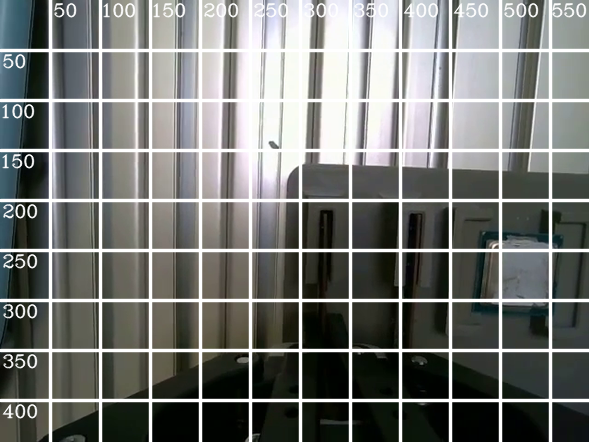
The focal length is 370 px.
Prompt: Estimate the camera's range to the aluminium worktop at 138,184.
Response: 172mm

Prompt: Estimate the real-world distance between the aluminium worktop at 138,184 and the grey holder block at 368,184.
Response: 107mm

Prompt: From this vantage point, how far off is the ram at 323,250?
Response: 152mm

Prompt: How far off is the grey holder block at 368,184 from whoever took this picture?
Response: 163mm

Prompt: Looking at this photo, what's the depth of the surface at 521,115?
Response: 170mm

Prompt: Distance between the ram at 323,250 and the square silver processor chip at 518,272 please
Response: 87mm

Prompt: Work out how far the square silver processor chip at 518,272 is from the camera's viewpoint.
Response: 158mm

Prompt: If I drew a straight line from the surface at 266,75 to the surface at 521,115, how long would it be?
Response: 121mm

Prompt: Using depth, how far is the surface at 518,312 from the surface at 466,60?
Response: 120mm

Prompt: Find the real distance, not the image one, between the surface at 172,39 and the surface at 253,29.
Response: 37mm

